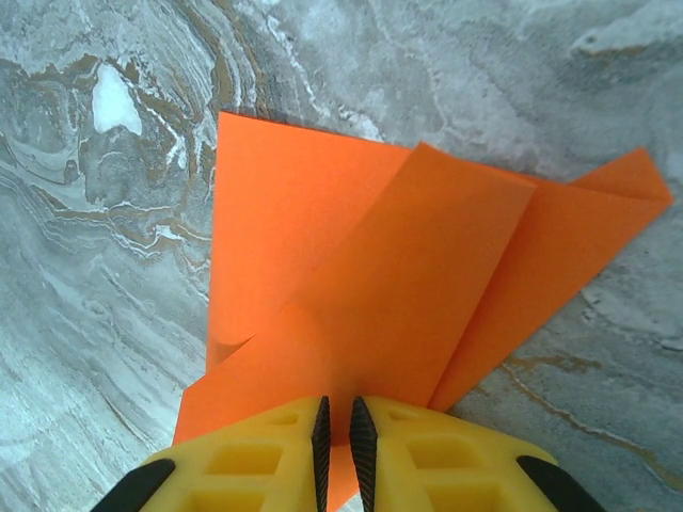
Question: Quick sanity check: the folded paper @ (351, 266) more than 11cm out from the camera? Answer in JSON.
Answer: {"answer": false}

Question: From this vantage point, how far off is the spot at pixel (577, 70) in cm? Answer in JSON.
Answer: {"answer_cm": 5.7}

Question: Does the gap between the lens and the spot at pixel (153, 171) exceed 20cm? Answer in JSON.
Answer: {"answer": false}

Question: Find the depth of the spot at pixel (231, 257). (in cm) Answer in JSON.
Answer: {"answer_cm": 10.0}

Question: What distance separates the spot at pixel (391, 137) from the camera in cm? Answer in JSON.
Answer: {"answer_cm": 7.4}

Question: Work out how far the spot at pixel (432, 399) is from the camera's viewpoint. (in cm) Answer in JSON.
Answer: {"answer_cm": 8.2}

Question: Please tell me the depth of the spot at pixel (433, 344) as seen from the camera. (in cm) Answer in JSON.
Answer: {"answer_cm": 7.7}

